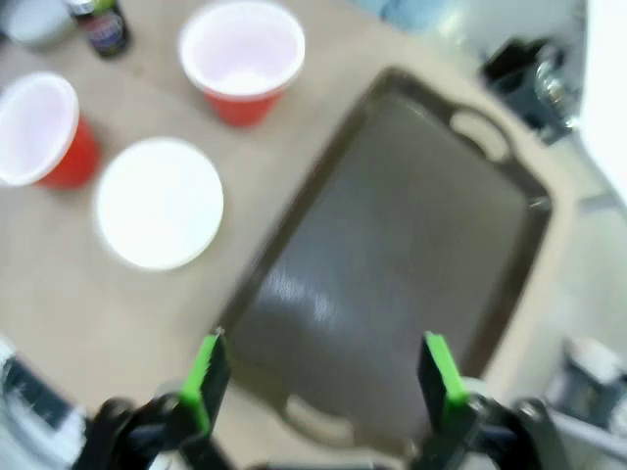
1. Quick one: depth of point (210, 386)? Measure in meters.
Close to 0.111 m.
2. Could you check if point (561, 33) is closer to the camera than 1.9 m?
Yes.
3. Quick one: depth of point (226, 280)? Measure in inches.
About 13.3 in from the camera.
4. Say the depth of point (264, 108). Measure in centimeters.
It's about 30.2 cm away.
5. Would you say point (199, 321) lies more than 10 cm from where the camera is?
Yes.
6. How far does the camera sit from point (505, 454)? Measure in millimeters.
86 mm.
